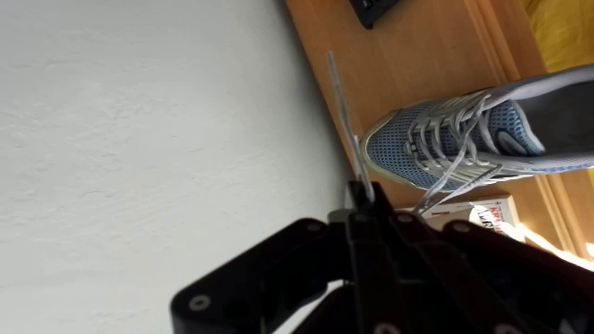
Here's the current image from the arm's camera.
> Compared with pixel (93, 80), is pixel (217, 119) farther from the camera? Write 1 for yes and 0 for no.
1
> How much farther off is pixel (222, 220) than pixel (95, 153)? Roughly is fine.
66 mm
> Calculate the distance from pixel (217, 119) to pixel (93, 80). Roughly is fine.
133 mm
> Distance between pixel (73, 277) and the wall at (162, 138) please
Roughly is fine.
154 mm
